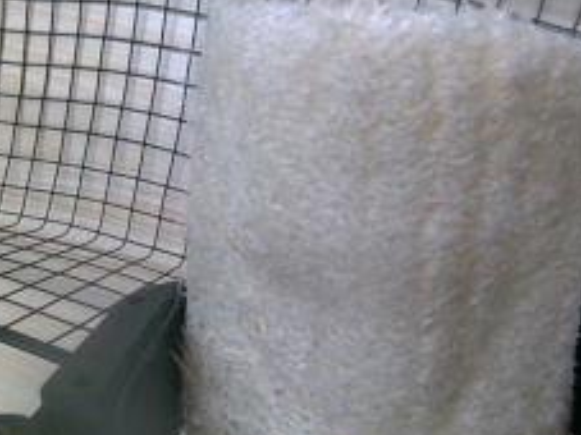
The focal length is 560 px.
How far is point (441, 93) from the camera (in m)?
0.063
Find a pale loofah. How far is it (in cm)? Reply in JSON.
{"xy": [392, 285], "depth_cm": 6.8}
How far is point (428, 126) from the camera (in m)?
0.064
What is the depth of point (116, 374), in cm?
7.0
